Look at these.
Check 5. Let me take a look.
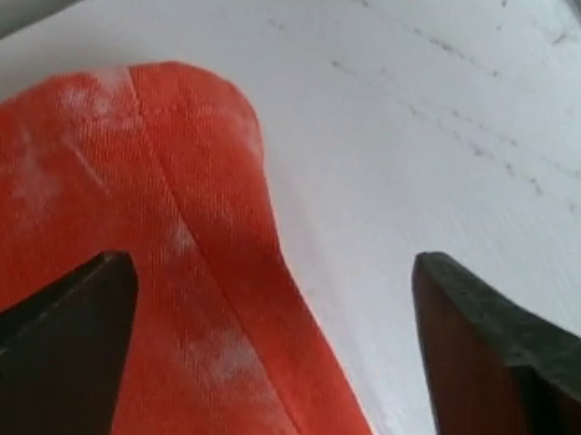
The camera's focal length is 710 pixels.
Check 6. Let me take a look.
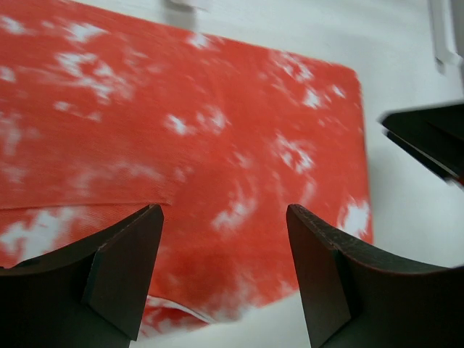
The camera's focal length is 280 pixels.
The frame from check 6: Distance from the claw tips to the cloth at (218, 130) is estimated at 7.9 cm.
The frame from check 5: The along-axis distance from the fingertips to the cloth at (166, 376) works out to 1.0 cm.
